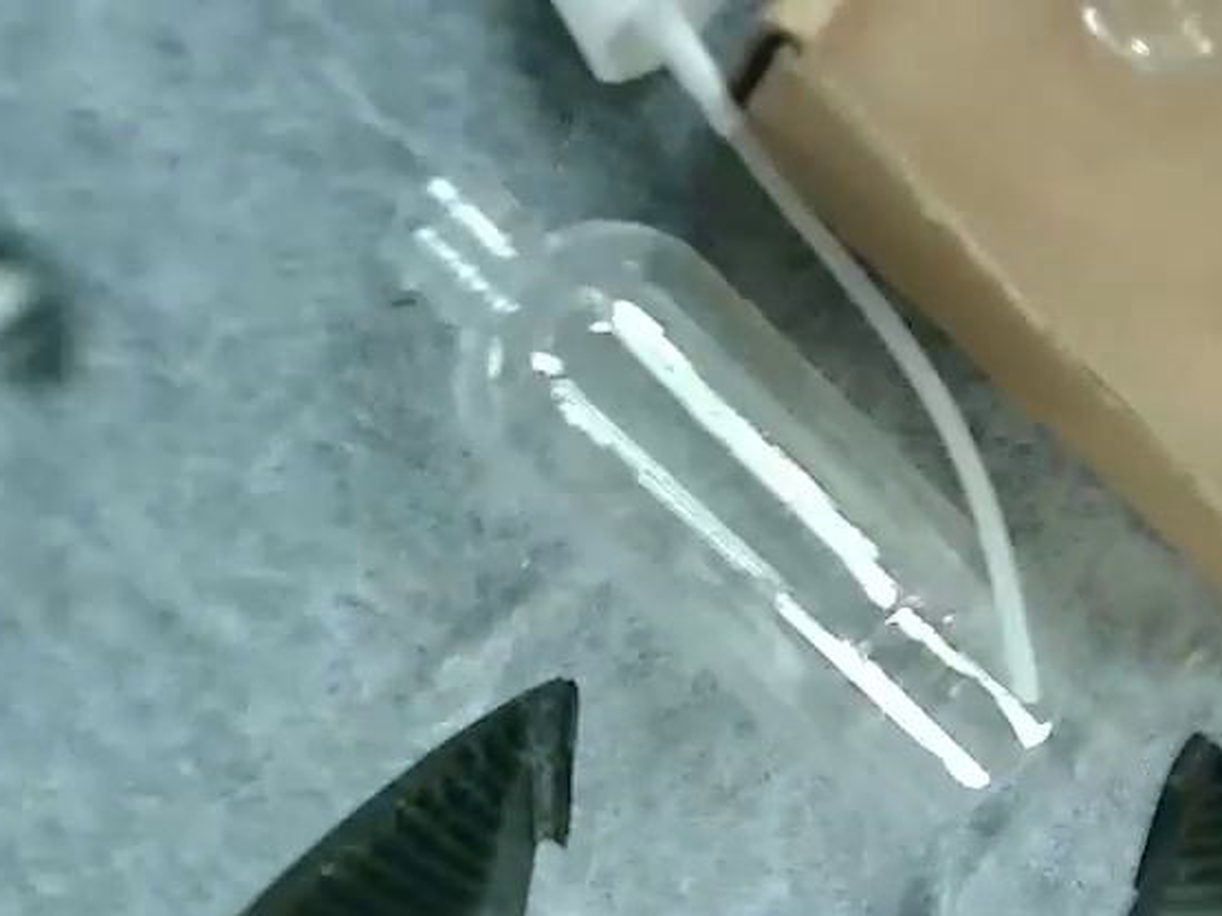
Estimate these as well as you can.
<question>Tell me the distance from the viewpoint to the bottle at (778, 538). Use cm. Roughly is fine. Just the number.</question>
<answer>16</answer>
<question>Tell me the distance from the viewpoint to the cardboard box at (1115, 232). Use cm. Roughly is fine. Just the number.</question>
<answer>16</answer>
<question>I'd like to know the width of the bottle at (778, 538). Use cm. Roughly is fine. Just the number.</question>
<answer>5</answer>
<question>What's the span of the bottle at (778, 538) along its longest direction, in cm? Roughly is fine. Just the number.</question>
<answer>14</answer>
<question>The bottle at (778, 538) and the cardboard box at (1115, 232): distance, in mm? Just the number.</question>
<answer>74</answer>
